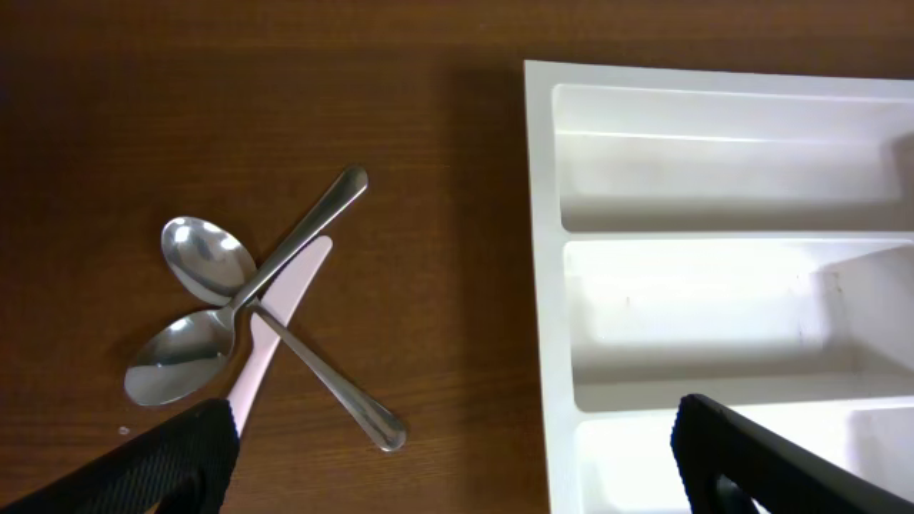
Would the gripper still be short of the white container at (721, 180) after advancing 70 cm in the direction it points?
No
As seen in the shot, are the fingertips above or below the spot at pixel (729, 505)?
Above
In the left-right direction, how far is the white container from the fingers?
Right 19.8 cm
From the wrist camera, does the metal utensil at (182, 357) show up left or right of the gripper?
Left
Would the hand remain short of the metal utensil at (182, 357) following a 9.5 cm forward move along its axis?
Yes
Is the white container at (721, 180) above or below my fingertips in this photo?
Above
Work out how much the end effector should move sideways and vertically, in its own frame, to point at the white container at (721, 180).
Right 19.8 cm / down 2.8 cm
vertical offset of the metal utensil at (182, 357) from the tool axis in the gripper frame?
Down 9.6 cm
